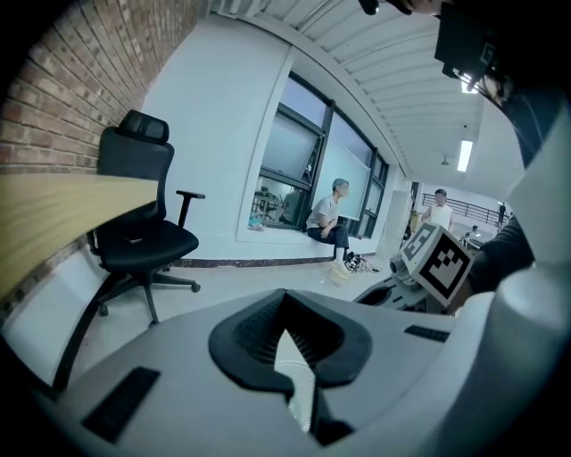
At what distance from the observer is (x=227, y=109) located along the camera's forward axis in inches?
34.98

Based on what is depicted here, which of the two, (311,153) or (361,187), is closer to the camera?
(311,153)

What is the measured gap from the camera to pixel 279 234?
161.3 centimetres

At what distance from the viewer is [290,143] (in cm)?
165.3

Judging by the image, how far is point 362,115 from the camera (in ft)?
5.965

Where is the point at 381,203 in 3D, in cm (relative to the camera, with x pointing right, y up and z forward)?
(277.2, 64.0, 330.9)

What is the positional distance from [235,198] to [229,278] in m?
0.725

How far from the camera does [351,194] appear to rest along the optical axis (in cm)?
258.4

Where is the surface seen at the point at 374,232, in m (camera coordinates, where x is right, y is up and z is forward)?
(2.585, -0.199, 3.421)

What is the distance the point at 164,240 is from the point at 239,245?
2.464ft

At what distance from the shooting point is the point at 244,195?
1193mm

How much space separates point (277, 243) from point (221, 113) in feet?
4.538

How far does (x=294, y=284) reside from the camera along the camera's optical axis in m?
1.298

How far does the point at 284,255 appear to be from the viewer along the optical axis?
5.250 feet

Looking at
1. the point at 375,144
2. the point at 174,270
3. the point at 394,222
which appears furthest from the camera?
the point at 394,222

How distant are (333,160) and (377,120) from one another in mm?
1365

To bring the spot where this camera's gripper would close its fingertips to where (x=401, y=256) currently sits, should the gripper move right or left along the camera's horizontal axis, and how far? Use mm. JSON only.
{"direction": "right", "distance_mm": 158}

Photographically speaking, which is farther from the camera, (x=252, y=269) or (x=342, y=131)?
(x=342, y=131)

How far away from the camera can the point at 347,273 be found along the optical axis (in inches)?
57.98

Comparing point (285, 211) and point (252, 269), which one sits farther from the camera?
point (285, 211)

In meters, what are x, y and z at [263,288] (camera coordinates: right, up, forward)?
(-0.177, -0.560, 1.119)

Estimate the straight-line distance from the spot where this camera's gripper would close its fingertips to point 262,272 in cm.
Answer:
136.0

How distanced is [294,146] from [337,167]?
3.006 feet

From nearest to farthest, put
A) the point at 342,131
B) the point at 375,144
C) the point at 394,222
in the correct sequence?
the point at 342,131
the point at 375,144
the point at 394,222

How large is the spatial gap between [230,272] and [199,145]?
1.162 m

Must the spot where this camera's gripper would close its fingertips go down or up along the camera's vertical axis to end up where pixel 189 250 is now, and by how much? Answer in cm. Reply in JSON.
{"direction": "down", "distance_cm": 8.2}

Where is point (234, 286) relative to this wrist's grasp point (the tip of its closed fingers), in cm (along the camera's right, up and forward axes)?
(-42.1, -46.0, 92.0)
